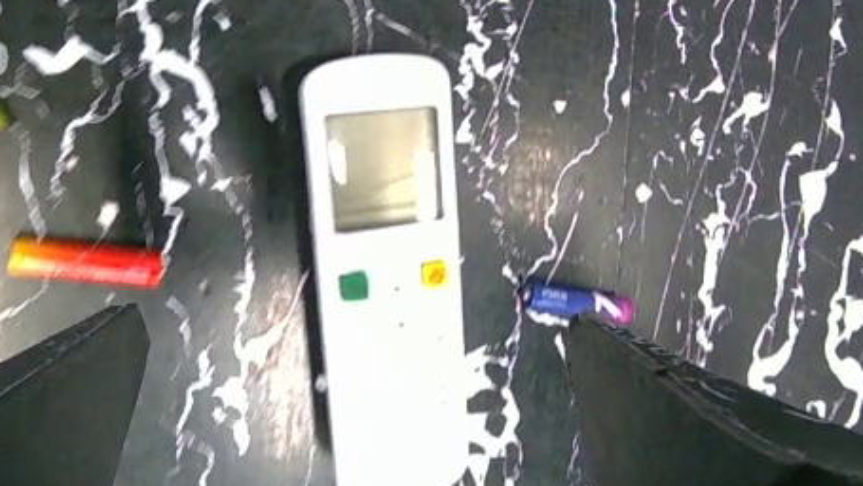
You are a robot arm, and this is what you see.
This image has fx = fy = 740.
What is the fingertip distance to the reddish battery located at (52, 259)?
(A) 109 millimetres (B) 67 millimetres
A

